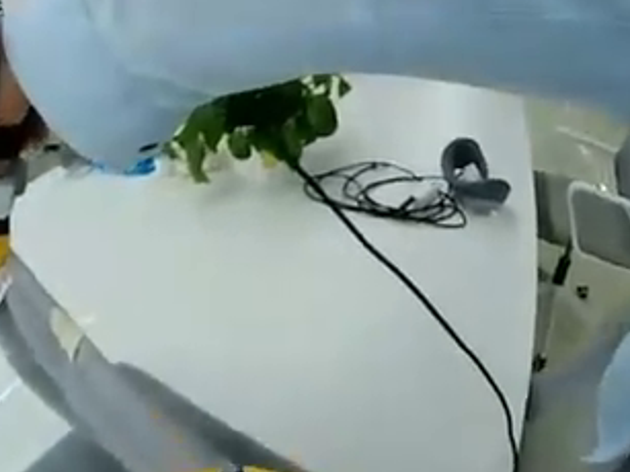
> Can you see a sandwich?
nope
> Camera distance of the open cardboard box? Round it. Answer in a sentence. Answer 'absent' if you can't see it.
absent
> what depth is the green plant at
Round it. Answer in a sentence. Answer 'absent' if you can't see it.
The green plant sits about 31 inches away.
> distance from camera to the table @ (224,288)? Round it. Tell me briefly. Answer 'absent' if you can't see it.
Around 24 inches.
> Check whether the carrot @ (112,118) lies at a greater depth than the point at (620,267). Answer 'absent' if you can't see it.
absent
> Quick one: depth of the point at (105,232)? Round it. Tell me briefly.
Somewhere near 30 inches.
